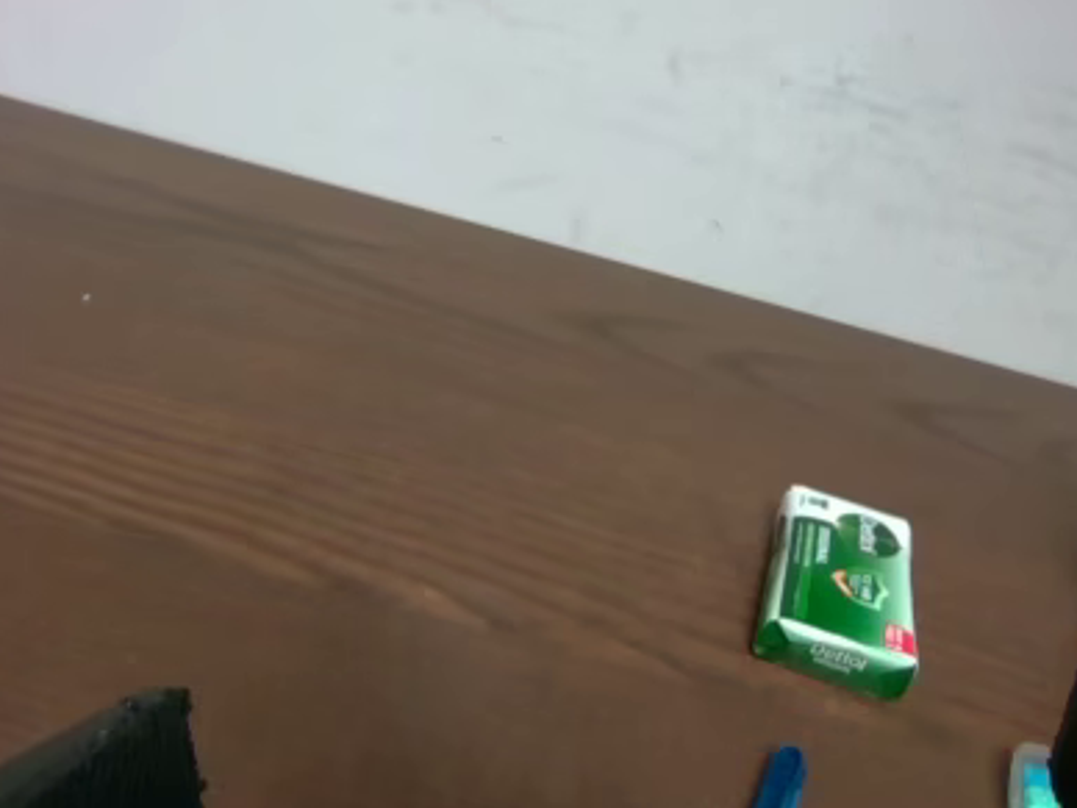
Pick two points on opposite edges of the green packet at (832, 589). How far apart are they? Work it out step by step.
Real size ≈ 5.6 cm
Endpoints: (768, 571), (913, 613)
Size in pixels = √((913 − 768)² + (613 − 571)²) = 151 px
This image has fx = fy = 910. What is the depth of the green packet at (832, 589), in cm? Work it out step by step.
Distance = focal length × real size ÷ size in pixels = 910 × 5.6 ÷ 151 = 33.7 cm
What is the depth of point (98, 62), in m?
0.592
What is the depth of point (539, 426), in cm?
43.7
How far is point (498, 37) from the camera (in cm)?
55.4
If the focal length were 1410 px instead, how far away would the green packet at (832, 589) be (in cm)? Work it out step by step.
Distance = focal length × real size ÷ size in pixels = 1410 × 5.6 ÷ 151 = 52.3 cm
